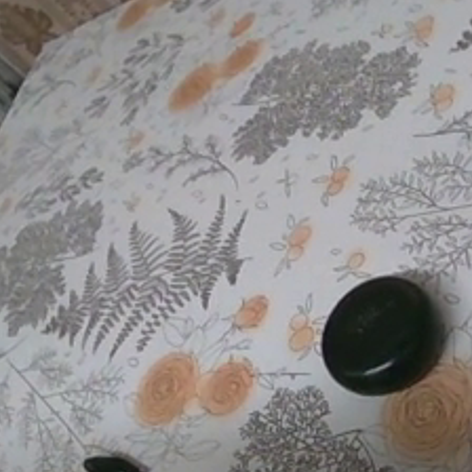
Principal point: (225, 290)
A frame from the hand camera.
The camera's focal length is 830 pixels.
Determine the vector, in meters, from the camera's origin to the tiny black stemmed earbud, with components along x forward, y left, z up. 0.391, 0.054, -0.084
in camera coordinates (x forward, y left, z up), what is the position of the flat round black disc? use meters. 0.310, -0.059, -0.016
